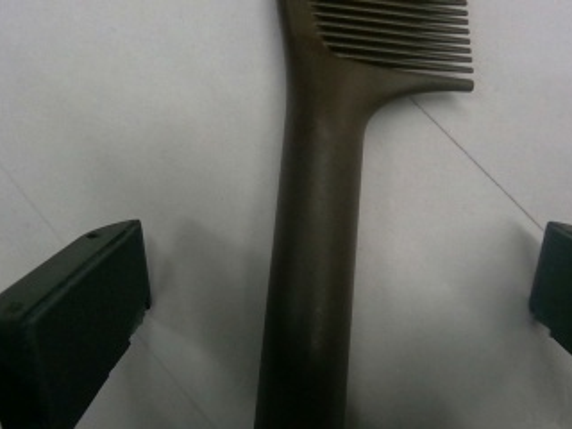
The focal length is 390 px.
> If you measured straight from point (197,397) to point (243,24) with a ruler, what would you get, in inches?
3.9 inches
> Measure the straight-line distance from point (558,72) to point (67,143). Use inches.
5.2 inches
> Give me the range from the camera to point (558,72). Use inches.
3.9 inches
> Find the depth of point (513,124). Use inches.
3.8 inches
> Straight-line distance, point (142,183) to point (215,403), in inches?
2.3 inches
